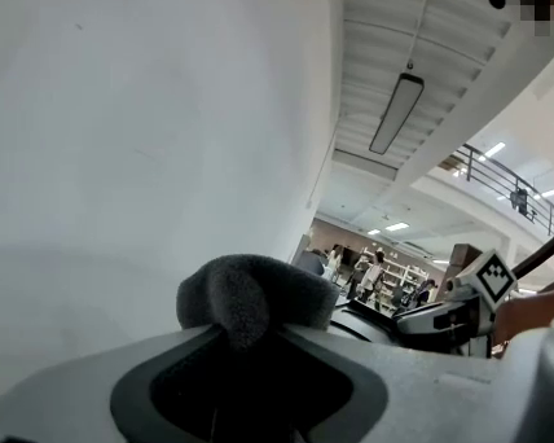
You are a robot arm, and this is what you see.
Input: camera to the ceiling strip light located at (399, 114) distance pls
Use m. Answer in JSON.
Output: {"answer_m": 1.44}
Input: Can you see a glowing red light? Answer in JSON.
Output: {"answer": false}
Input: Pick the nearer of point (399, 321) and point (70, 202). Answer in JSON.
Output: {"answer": "point (70, 202)"}
